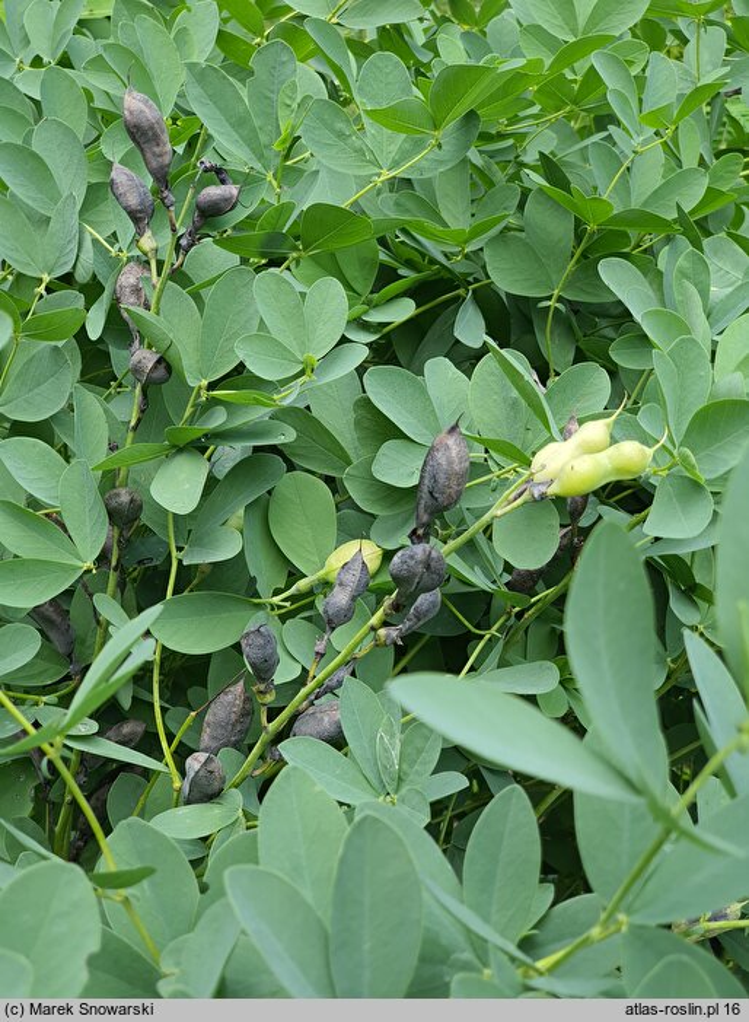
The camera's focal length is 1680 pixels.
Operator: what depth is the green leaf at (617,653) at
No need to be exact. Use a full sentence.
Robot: The camera sees the green leaf at (617,653) at a depth of 40 cm.
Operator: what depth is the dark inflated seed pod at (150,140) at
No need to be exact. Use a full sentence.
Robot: The camera sees the dark inflated seed pod at (150,140) at a depth of 59 cm.
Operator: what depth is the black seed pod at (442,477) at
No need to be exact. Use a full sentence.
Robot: The camera sees the black seed pod at (442,477) at a depth of 53 cm.
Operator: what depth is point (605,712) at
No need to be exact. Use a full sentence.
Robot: The camera sees point (605,712) at a depth of 39 cm.
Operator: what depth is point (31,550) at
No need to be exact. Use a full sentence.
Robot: The camera sees point (31,550) at a depth of 58 cm.
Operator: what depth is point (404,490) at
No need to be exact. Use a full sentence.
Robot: The camera sees point (404,490) at a depth of 61 cm.
